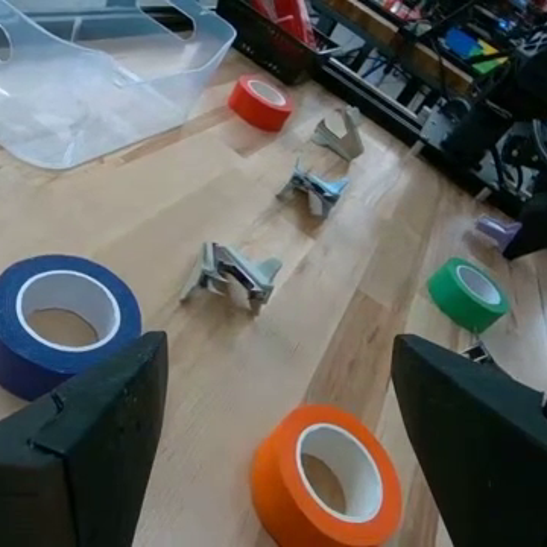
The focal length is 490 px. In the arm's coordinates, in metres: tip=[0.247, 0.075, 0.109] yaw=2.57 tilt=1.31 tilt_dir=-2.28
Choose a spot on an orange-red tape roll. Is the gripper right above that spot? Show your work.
Orange-red tape roll: pixel (319, 432)
Spot straight below the gripper: below the picture
Offset right in the picture ≈ 0.075 m
Offset up in the picture ≈ 0.063 m
Picture right, in the arm's axes = (cos(yaw), sin(yaw)) = (cos(2.57), sin(2.57)) = (-0.841, 0.541)
Picture up, in the arm's axes = (-sin(yaw), cos(yaw)) = (-0.541, -0.841)
Move = offset right × picture right + offset up × picture up = 0.075 × (-0.841, 0.541) + 0.063 × (-0.541, -0.841) = (-0.097, -0.012) m
New position = tip + move = (0.247, 0.075) + (-0.097, -0.012) = (0.150, 0.063) m
Distance to move = √((-0.097)² + (-0.012)²) = 0.098 m
Lined up (within 0.02 m)? 0.098 ≥ 0.02, so no
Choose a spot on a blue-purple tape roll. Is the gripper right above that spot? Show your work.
Blue-purple tape roll: pixel (53, 281)
Spot straight below the gripper: below the picture
Offset right in the picture ≈ -0.059 m
Offset up in the picture ≈ 0.097 m
Picture right, in the arm's axes = (cos(yaw), sin(yaw)) = (cos(2.57), sin(2.57)) = (-0.841, 0.541)
Picture up, in the arm's axes = (-sin(yaw), cos(yaw)) = (-0.541, -0.841)
Move = offset right × picture right + offset up × picture up = -0.059 × (-0.841, 0.541) + 0.097 × (-0.541, -0.841) = (-0.003, -0.113) m
New position = tip + move = (0.247, 0.075) + (-0.003, -0.113) = (0.244, -0.038) m
Distance to move = √((-0.003)² + (-0.113)²) = 0.113 m
Lined up (within 0.02 m)? 0.113 ≥ 0.02, so no
